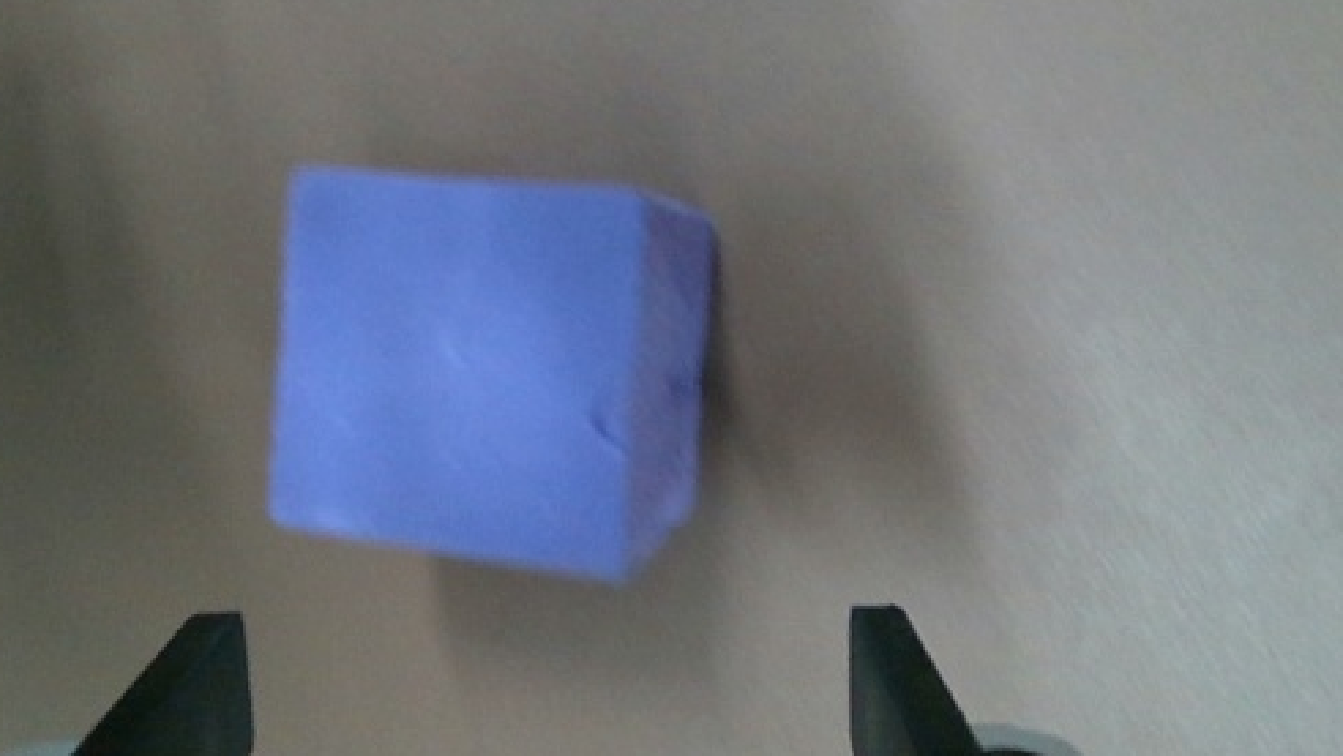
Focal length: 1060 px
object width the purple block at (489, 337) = 3 inches
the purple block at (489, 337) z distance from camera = 6 inches
